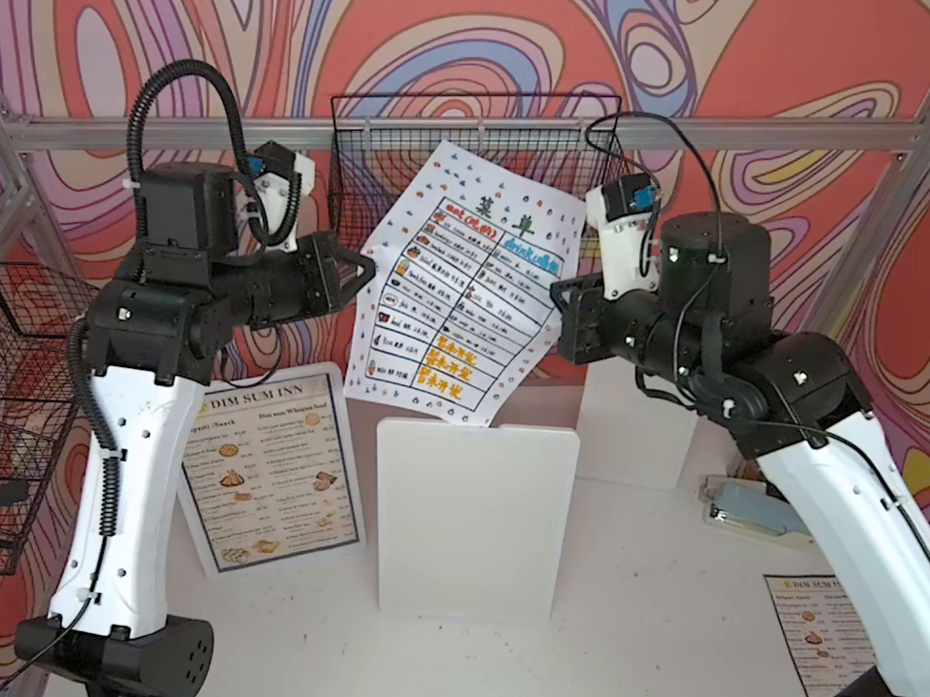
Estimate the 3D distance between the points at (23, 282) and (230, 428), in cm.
37.7
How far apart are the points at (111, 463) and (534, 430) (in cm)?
46.6
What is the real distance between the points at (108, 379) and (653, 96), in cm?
78.8
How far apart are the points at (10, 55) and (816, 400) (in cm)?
96.0
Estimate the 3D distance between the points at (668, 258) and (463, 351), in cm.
28.2
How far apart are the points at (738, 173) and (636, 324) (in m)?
0.595
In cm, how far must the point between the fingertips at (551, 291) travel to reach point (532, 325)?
3.7
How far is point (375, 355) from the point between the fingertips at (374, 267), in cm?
8.7
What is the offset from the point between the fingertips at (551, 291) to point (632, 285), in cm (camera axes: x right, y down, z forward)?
5.1, 1.6, -8.9
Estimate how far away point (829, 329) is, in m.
1.152
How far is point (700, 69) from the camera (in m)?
0.880
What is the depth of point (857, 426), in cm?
45.1
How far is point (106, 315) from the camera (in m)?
0.473
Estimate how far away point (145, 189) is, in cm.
48.6
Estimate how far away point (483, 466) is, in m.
0.793
